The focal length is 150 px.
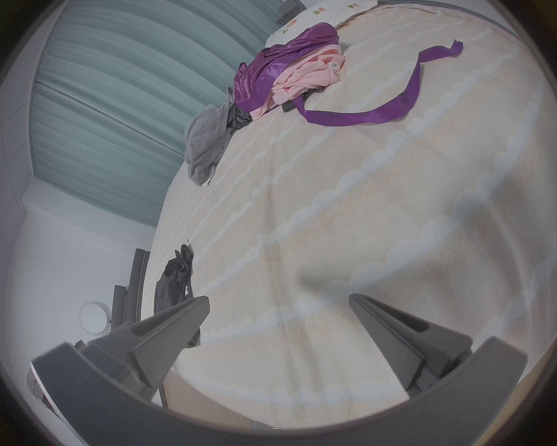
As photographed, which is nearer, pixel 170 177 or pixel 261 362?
pixel 261 362

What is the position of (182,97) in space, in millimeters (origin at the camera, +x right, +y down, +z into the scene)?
(-833, -1097, 968)

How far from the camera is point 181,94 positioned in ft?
3.085

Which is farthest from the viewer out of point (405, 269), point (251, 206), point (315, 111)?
point (251, 206)

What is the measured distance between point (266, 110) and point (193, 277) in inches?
15.52

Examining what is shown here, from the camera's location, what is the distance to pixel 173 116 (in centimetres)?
107.5

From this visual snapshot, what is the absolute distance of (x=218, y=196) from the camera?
0.310m

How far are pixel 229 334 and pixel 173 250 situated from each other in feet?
1.373

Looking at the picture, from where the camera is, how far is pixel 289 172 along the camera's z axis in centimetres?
18.4

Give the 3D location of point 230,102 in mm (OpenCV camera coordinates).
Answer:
(-137, -347, 361)

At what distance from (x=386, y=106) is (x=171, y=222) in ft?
2.642

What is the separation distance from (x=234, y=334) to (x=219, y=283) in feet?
0.254

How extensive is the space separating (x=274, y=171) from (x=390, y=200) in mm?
148

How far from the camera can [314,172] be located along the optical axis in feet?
0.516

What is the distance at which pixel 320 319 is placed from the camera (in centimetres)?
10.6

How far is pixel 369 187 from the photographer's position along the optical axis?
4.43 inches

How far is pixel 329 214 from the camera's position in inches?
5.16

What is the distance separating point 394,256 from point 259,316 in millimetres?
134

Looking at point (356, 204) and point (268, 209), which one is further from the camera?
point (268, 209)

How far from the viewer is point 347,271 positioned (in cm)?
10.5

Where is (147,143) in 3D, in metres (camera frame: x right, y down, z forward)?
(-1.363, -0.827, 1.174)

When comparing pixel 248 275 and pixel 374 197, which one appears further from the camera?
pixel 248 275

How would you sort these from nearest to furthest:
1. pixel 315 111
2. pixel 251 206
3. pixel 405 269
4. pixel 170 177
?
1. pixel 405 269
2. pixel 315 111
3. pixel 251 206
4. pixel 170 177
